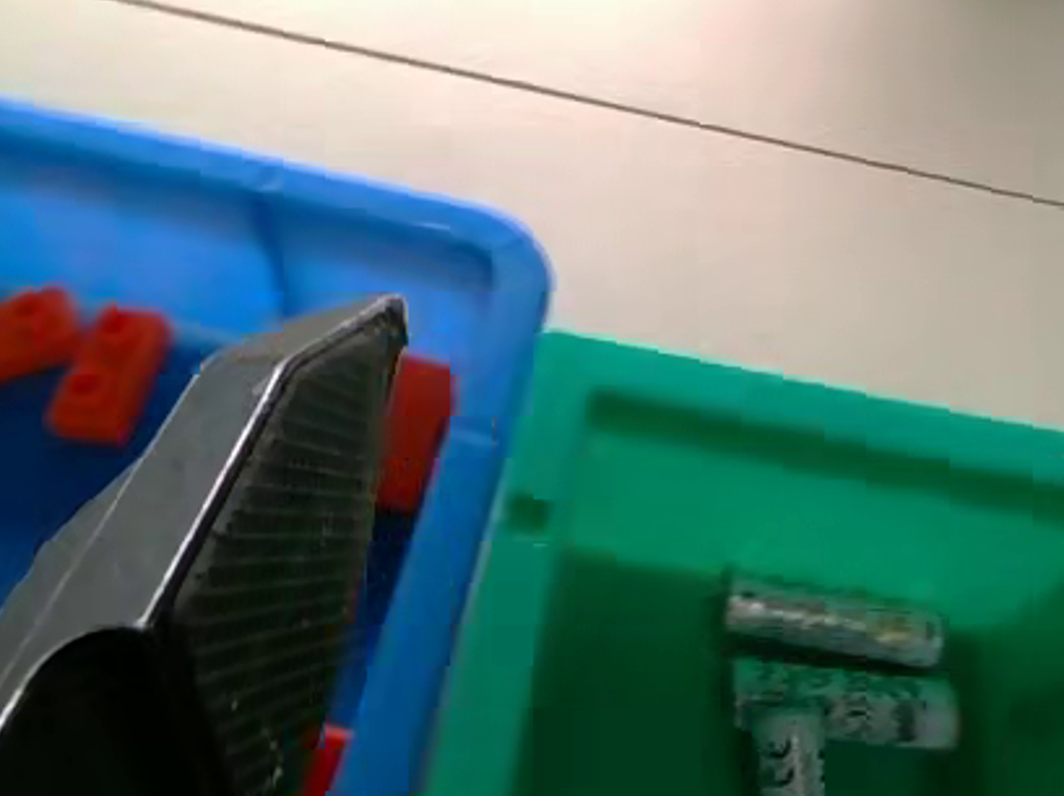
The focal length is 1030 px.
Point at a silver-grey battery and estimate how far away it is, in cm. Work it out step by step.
Position in the image: (862, 628)
Opposite edges: (726, 603), (943, 644)
Span in pixels = √((943 − 726)² + (644 − 603)²) = 221 px
True span ≈ 4.6 cm
Distance from the camera = focal length × true span / span in pixels = 1030 × 4.6 / 221 = 21.4 cm
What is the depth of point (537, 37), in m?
0.325
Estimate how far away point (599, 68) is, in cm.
32.1
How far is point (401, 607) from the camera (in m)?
0.161
